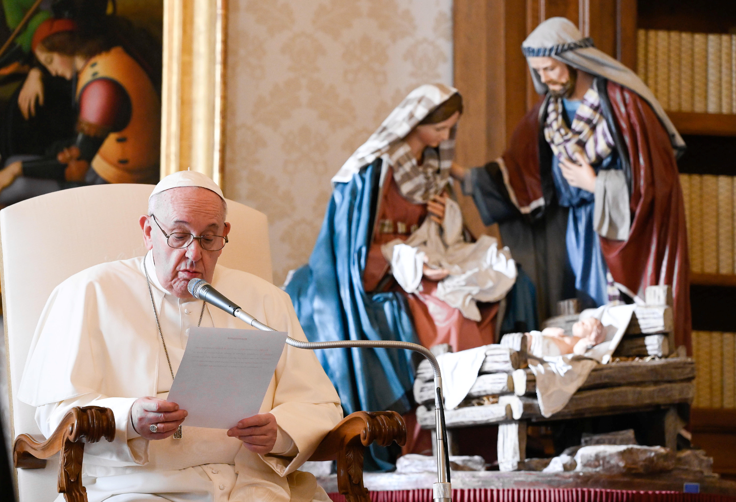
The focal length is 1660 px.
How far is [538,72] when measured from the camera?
8.62m

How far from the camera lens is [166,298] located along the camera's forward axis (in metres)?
4.41

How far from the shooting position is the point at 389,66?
9.89 m

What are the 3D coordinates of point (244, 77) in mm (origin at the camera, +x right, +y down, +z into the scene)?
(-699, -980, 9391)

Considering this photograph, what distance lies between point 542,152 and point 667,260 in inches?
44.1

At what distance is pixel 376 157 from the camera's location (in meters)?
8.11

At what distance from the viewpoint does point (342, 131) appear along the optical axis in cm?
968

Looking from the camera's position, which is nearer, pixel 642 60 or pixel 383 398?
pixel 383 398

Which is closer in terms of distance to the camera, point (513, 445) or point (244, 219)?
point (244, 219)

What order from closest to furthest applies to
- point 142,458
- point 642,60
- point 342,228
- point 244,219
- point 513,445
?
1. point 142,458
2. point 244,219
3. point 513,445
4. point 342,228
5. point 642,60

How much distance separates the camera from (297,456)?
3965 mm

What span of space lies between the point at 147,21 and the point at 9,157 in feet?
3.65

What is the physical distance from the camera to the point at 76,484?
11.3 feet

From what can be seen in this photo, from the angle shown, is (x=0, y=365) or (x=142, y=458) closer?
(x=142, y=458)

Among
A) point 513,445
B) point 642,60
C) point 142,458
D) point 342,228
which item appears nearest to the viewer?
point 142,458

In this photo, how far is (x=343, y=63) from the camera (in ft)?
32.0

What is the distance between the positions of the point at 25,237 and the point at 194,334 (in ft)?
4.78

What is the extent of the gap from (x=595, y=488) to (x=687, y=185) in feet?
11.0

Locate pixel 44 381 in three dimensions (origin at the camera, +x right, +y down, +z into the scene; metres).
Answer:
(-0.77, 0.31, 3.95)

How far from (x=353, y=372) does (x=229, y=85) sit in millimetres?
2569

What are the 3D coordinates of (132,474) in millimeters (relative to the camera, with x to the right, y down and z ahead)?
(-546, 519, 3852)

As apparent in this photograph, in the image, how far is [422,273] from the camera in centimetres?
758

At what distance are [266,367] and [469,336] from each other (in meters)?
4.00
